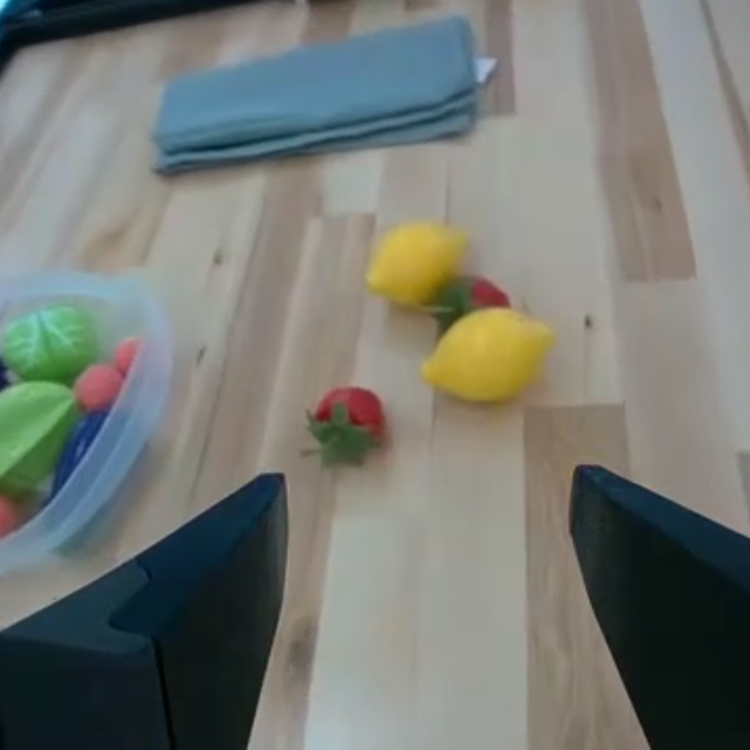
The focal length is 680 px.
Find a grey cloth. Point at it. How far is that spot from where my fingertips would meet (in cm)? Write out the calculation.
Where the fingertips would meet: at (426, 500), depth ≈ 11.0 cm
Grey cloth: at (378, 90), depth ≈ 47.8 cm
Forward = object depth − fingertip depth = 47.8 − 11.0 = 36.8 cm
Right of the fingertips ≈ 0.0 cm
Down from the fingertips ≈ -22.6 cm
Straight-line distance = √(forward² + right² + down²) = √(36.8² + 0.0² + (-22.6)²) = 43.2 cm
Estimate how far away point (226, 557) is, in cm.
7.5
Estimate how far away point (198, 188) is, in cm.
48.4
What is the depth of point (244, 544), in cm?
8.1
